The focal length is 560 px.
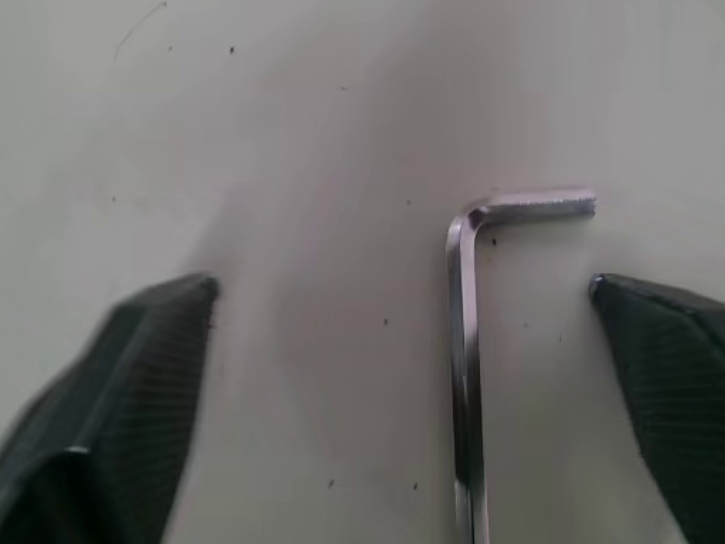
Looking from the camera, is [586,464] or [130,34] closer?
[586,464]

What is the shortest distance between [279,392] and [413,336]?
28mm

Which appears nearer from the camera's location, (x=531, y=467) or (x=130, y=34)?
(x=531, y=467)

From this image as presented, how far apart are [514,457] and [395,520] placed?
0.95 inches

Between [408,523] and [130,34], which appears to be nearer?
[408,523]

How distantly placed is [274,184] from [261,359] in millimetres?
39

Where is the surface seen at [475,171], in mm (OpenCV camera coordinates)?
(23, -21, 117)

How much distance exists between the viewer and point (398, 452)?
0.104 m

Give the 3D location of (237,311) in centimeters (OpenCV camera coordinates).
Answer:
(-2.6, 0.8, 11.6)

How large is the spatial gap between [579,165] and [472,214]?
2.5 cm

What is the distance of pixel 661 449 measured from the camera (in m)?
0.082

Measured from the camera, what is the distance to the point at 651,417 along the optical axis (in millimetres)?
84

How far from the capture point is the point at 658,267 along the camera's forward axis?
108 mm

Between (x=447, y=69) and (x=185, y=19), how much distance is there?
68 millimetres

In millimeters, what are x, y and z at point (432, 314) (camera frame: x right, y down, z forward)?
(13, 8, 110)

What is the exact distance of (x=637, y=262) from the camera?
109 mm

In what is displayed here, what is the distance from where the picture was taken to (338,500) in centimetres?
10.3

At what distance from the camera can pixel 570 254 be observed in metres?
0.110

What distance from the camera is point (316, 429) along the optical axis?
0.107 metres

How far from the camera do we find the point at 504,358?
106 millimetres

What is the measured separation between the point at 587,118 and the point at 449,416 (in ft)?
0.220
